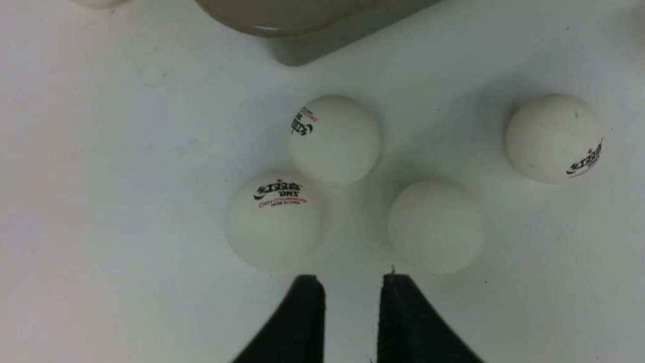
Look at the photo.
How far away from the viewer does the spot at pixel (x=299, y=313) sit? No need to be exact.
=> The depth is 0.10 metres.
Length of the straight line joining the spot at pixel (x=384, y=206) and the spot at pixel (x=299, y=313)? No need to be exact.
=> They're about 0.16 metres apart.
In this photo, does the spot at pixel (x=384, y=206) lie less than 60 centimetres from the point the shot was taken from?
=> Yes
